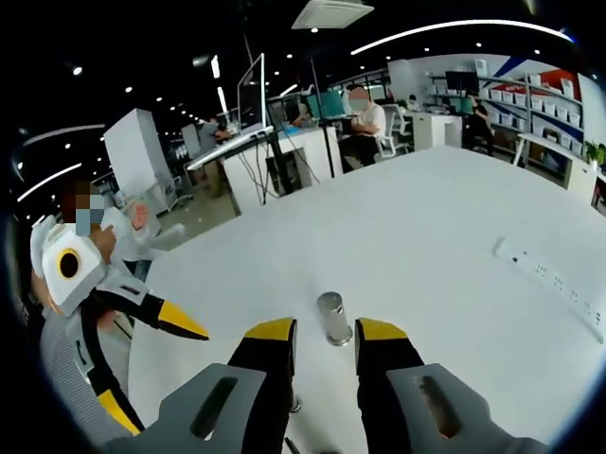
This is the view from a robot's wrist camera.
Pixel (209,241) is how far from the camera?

I'd say 398 millimeters.

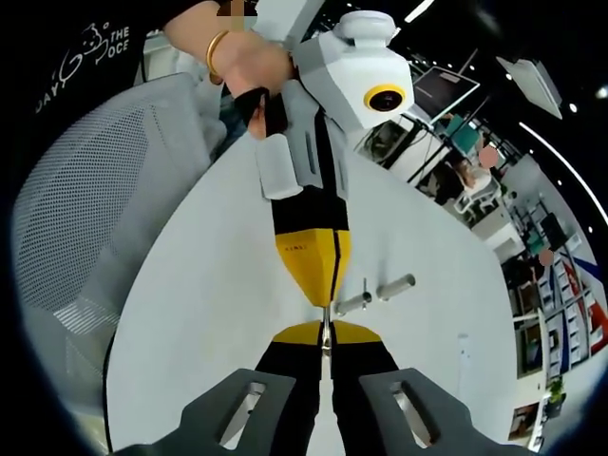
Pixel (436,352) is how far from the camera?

I'd say 270 millimeters.

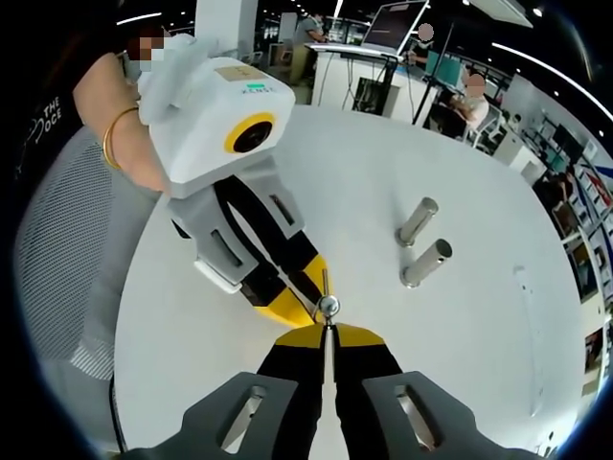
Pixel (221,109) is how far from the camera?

I'd say 60 millimeters.

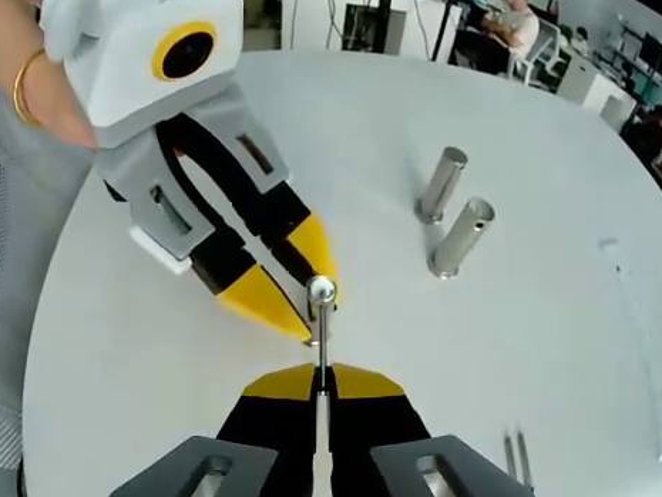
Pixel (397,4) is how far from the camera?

I'd say 1413 millimeters.

